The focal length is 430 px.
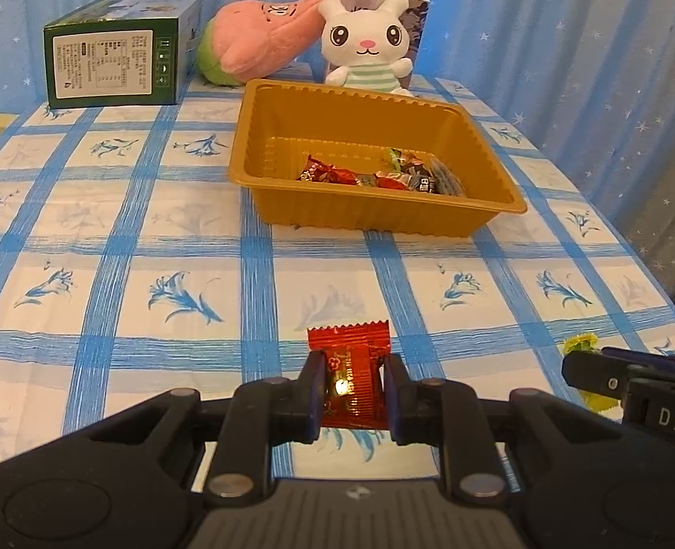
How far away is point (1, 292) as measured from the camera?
27.9 centimetres

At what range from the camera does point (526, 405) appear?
85 millimetres

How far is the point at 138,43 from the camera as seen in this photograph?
46.8 centimetres

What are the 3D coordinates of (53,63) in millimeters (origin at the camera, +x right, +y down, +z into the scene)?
(-403, -288, 450)

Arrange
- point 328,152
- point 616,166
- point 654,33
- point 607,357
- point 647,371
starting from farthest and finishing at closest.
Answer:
1. point 616,166
2. point 654,33
3. point 328,152
4. point 607,357
5. point 647,371

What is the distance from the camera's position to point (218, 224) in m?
0.38

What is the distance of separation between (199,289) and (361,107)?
304mm

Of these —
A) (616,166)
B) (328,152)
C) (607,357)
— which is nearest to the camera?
(607,357)

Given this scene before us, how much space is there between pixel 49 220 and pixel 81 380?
18.8 cm

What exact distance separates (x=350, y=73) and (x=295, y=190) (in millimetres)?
305

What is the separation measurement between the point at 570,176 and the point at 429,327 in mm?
876

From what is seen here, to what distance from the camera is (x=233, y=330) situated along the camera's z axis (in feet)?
1.01

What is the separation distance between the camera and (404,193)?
0.35 metres

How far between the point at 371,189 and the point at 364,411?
235 mm

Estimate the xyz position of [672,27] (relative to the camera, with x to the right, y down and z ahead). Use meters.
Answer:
(0.795, -0.585, 0.656)

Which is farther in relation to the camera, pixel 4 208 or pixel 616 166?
pixel 616 166

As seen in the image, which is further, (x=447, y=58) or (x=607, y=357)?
(x=447, y=58)

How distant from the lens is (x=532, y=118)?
86.6 centimetres

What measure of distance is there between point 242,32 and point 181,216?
34.0 centimetres

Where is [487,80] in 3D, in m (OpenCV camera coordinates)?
(0.327, -0.424, 0.831)

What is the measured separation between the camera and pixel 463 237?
43.1 cm

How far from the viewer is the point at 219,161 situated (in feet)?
1.48

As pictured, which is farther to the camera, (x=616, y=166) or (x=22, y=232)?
(x=616, y=166)
